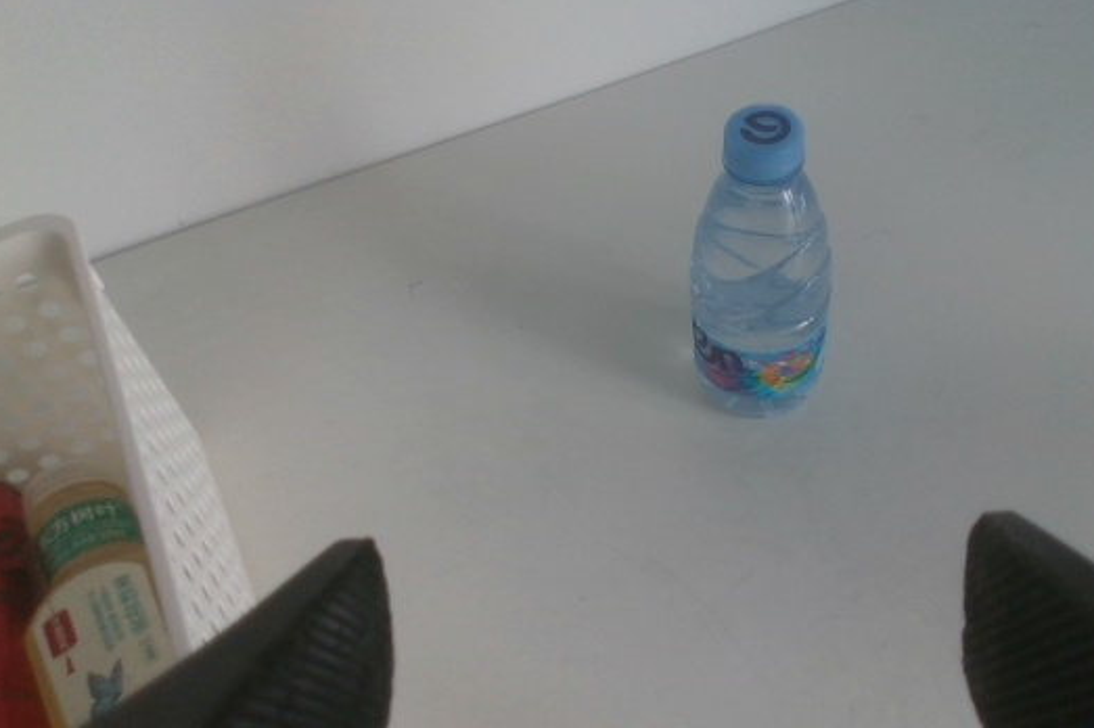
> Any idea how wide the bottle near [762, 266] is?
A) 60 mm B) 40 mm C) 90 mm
A)
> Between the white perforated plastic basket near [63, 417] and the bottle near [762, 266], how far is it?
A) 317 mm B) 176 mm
A)
